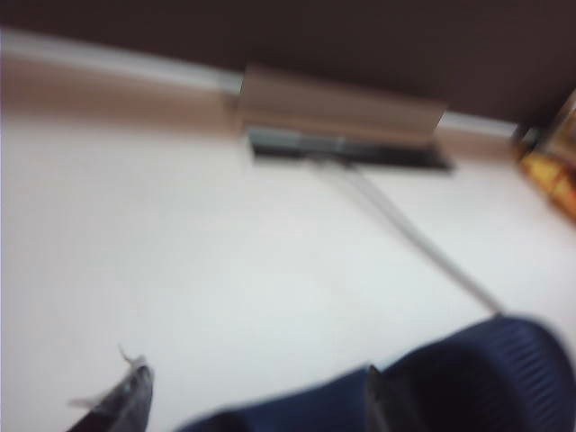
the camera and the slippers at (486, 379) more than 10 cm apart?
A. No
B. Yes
B.
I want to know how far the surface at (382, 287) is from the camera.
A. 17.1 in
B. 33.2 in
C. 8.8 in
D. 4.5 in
A.
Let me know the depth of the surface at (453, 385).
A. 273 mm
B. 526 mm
A.
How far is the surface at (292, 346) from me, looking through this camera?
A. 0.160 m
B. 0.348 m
B.
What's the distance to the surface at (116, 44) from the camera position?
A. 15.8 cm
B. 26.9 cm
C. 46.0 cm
C.
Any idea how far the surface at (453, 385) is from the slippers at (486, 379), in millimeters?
24 mm.
